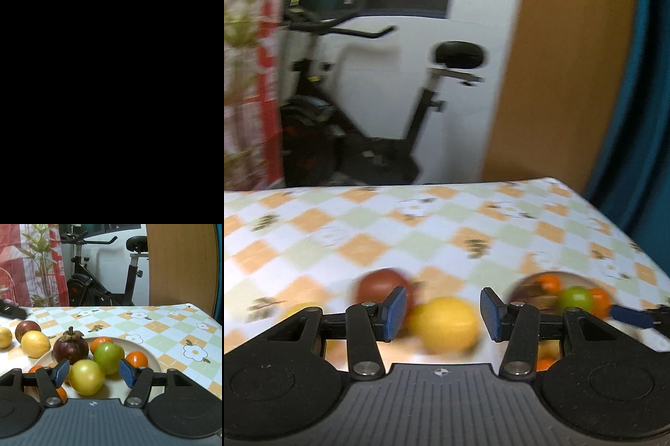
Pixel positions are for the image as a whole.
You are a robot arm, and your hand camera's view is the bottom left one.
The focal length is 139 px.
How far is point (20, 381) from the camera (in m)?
0.071
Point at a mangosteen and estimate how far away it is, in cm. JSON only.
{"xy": [71, 348], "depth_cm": 20.3}
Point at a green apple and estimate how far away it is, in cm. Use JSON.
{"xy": [109, 356], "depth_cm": 17.3}
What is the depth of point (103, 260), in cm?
133.4
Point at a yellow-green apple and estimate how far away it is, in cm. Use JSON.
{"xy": [86, 377], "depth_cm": 13.8}
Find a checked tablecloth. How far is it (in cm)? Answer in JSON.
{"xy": [177, 327], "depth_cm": 31.4}
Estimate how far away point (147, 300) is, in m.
1.158
